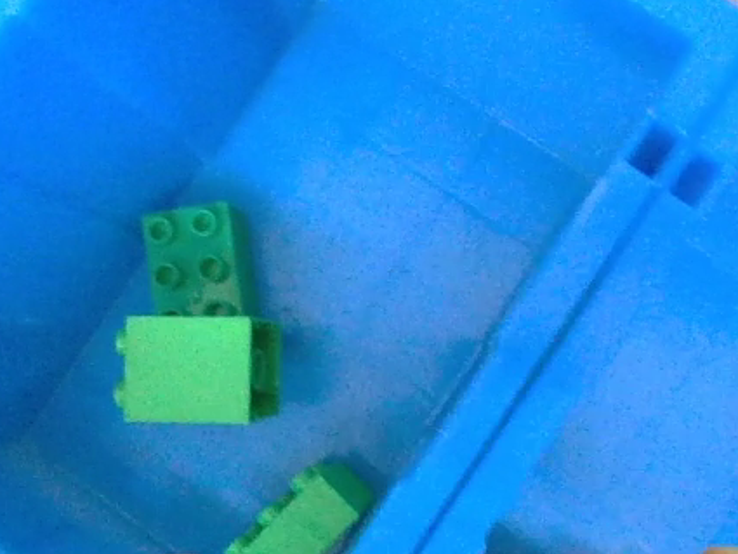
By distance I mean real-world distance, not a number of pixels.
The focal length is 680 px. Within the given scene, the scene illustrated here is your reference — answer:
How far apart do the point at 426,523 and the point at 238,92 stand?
0.18 meters

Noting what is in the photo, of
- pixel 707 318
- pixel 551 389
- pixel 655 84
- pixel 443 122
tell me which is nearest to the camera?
pixel 551 389

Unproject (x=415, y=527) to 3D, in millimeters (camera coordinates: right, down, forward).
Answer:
(10, 53, 140)

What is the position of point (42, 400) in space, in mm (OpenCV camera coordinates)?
(-123, 47, 267)

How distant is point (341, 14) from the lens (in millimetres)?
269

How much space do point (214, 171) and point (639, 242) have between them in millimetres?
177

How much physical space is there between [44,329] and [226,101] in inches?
4.02

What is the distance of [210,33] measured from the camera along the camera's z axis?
228 mm

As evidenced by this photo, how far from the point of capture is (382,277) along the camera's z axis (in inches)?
10.17

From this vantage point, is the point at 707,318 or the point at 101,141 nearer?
the point at 101,141

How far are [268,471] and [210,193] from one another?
108mm

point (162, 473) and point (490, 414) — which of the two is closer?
point (490, 414)

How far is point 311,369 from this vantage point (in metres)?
0.26

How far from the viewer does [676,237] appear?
0.14 metres

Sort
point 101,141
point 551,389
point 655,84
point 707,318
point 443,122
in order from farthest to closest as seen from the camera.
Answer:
point 443,122 → point 707,318 → point 101,141 → point 655,84 → point 551,389

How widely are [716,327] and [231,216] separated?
0.590 ft

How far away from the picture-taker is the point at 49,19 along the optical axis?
0.18 metres

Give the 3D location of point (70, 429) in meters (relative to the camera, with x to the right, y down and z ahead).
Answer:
(-0.114, 0.059, 0.268)

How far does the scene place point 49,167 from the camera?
0.669ft

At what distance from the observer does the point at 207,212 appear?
24.3 centimetres

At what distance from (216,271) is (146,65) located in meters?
0.07

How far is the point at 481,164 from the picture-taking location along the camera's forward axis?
0.26m

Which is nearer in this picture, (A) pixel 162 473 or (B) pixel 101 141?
(B) pixel 101 141
